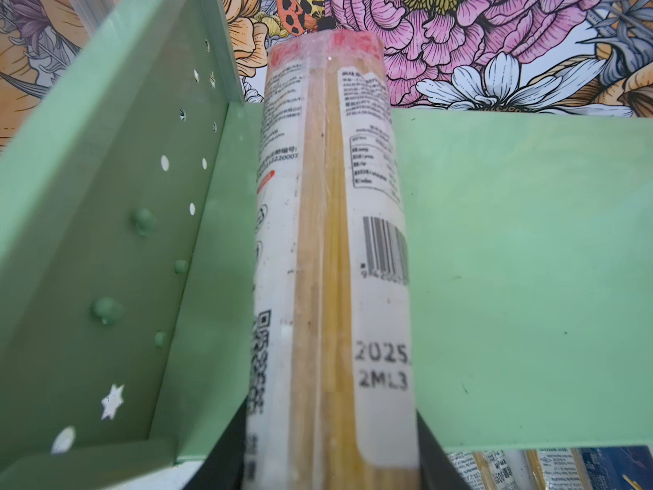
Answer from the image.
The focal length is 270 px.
| the spot at pixel [83, 383] observed depth | 3 inches. |
| d(the spot at pixel [533, 253], the red bag @ [327, 254]) | 5 inches. |
| the spot at pixel [202, 205] depth from viewpoint | 6 inches. |
| which nearer the red bag @ [327, 254] or the spot at pixel [195, 437] | The red bag @ [327, 254]. |
| camera depth of the spot at pixel [464, 310] | 5 inches. |
| deeper of the spot at pixel [128, 450] and the spot at pixel [533, 253] | The spot at pixel [533, 253]. |
